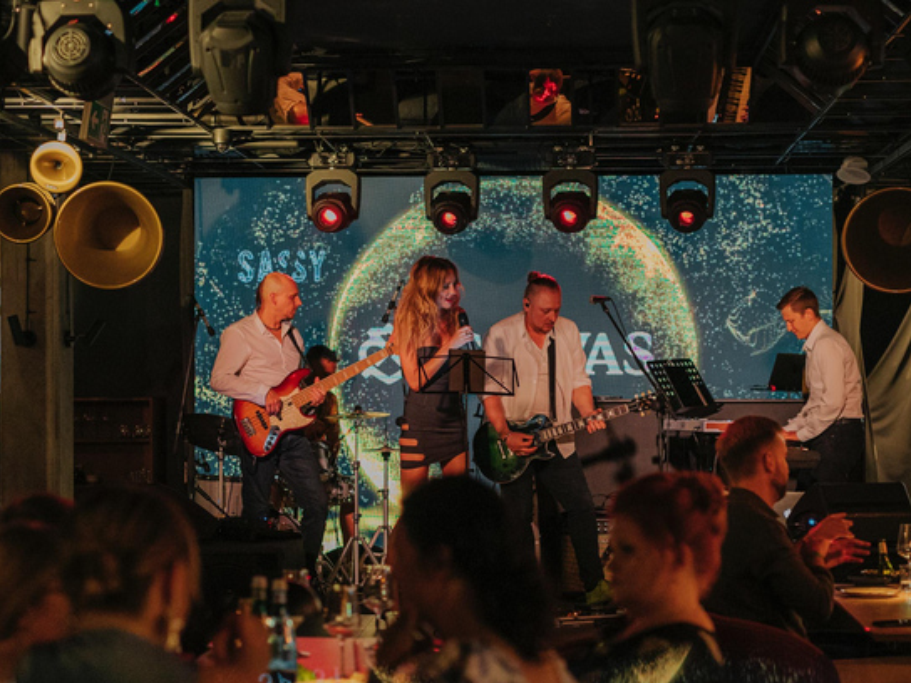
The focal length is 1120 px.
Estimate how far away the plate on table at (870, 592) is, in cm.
431.6
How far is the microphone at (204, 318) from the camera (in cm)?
1011.3
